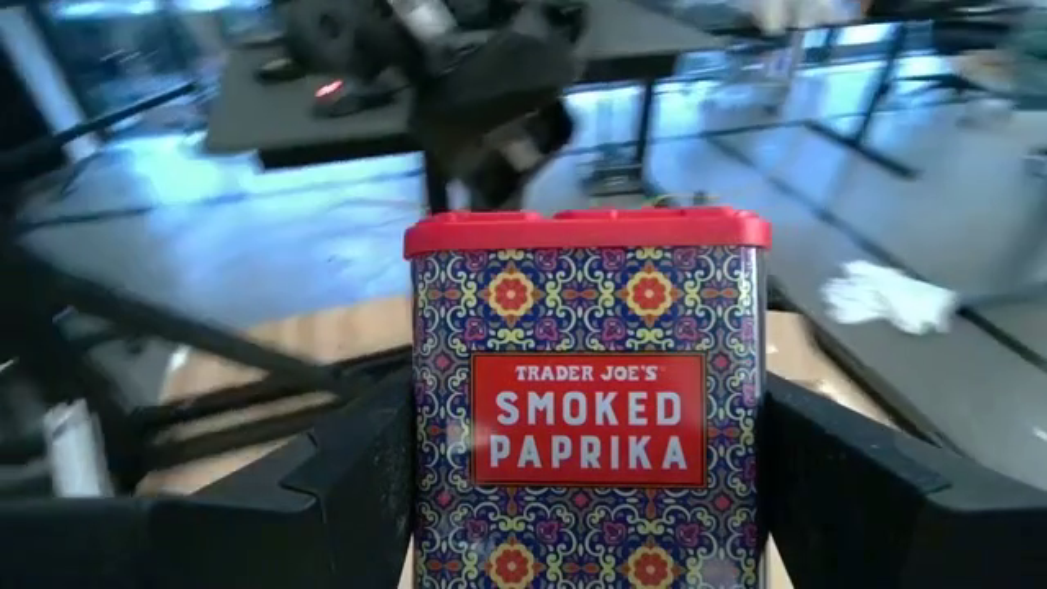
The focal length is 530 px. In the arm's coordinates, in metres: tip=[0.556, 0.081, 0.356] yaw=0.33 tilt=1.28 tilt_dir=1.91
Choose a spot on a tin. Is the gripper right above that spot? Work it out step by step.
Tin: pixel (588, 393)
Spot straight below the gripper: (583, 387)
Gap right in the picture: about -0.001 m
Gap up in the picture: about -0.020 m
Picture right, in the arm's axes = (cos(yaw), sin(yaw)) = (cos(0.33), sin(0.33)) = (0.946, 0.324)
Picture up, in the arm's axes = (-sin(yaw), cos(yaw)) = (-0.324, 0.946)
Move = gap right * picture right + gap up * picture up = -0.001 * (0.946, 0.324) + (-0.020) * (-0.324, 0.946) = (0.006, -0.019) m
Goal = tip + move = (0.556, 0.081) + (0.006, -0.019) = (0.562, 0.062) m
Distance to move = sqrt(0.006^2 + (-0.019)^2) = 0.01992 m
Lined up (within 0.02 m)? 0.01992 < 0.02, so yes
